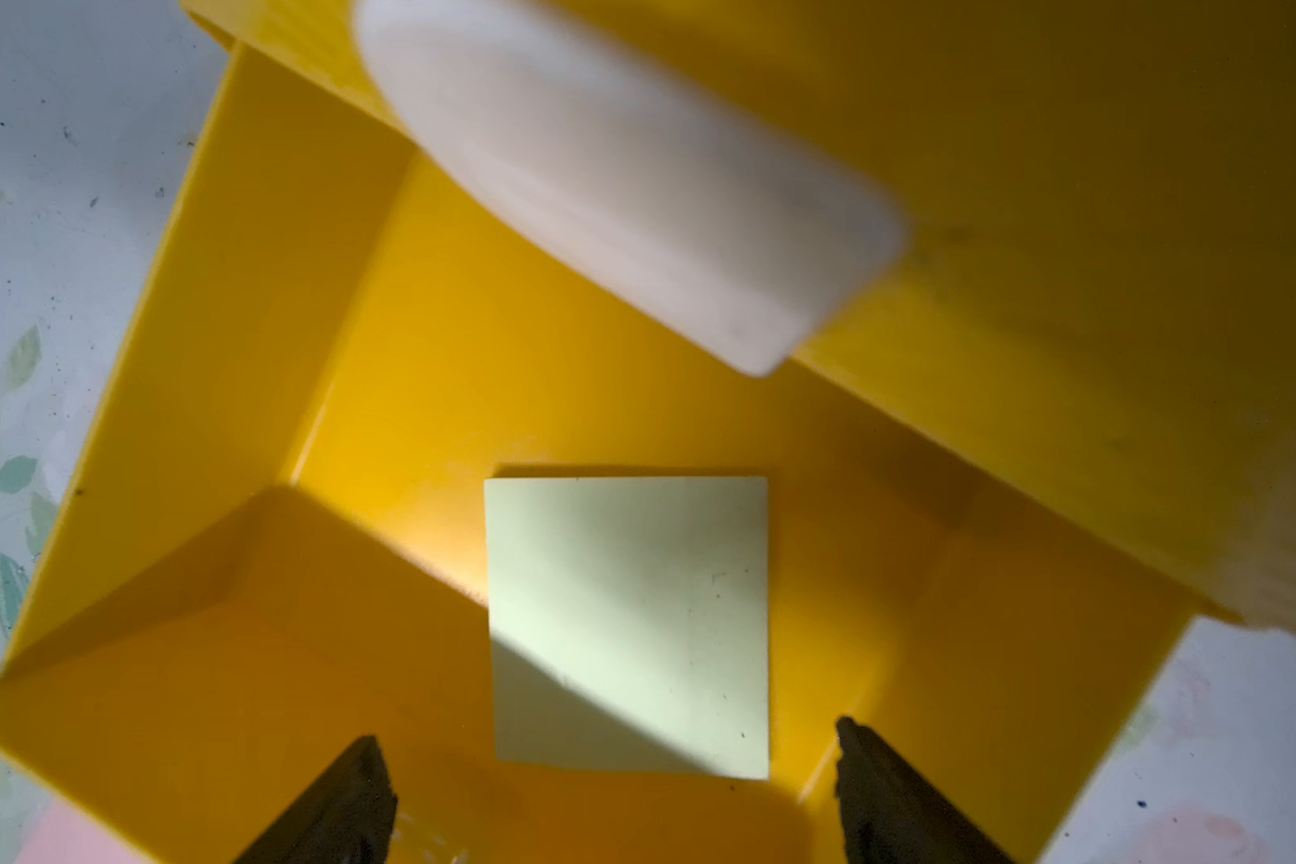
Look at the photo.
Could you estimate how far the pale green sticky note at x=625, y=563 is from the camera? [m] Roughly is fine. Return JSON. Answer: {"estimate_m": 0.14}
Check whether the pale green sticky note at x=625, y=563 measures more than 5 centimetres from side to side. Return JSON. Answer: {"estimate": true}
